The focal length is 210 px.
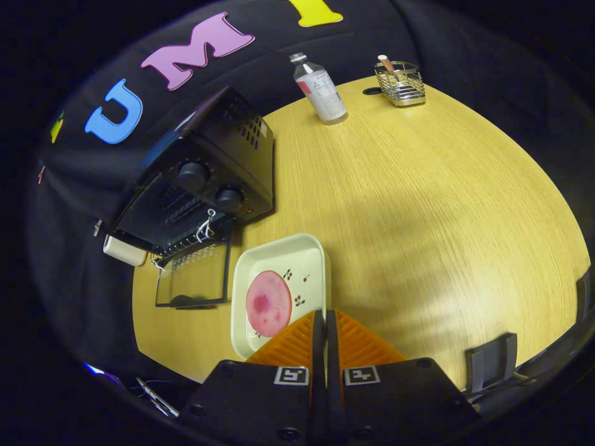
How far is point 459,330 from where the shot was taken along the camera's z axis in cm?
12.2

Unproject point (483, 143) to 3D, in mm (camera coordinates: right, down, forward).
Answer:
(268, -144, 187)

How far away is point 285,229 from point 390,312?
19.4cm

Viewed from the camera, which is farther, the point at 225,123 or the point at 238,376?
the point at 225,123

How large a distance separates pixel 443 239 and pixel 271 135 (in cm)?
40.3

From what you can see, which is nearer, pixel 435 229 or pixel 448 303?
pixel 448 303

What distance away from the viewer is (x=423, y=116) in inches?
10.64

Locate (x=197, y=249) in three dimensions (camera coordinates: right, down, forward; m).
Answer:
(-0.212, 0.062, 0.393)

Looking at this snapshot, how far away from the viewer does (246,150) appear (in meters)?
0.279

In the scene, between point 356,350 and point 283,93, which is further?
point 283,93

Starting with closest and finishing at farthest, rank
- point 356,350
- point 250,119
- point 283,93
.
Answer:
1. point 356,350
2. point 250,119
3. point 283,93

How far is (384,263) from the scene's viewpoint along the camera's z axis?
0.202 meters

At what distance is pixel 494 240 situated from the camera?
14.0cm

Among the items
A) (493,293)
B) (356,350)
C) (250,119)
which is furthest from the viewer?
(250,119)

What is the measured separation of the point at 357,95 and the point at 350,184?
1.158 feet

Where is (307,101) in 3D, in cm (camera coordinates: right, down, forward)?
(1.7, -42.3, 52.3)

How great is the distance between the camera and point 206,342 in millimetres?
283

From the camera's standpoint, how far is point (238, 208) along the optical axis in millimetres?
275

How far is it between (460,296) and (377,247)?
4.43 inches

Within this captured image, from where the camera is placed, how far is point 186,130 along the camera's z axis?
0.182 m

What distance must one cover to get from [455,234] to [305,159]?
289 millimetres

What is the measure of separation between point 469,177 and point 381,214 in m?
0.134

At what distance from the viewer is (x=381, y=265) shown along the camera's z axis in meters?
0.203
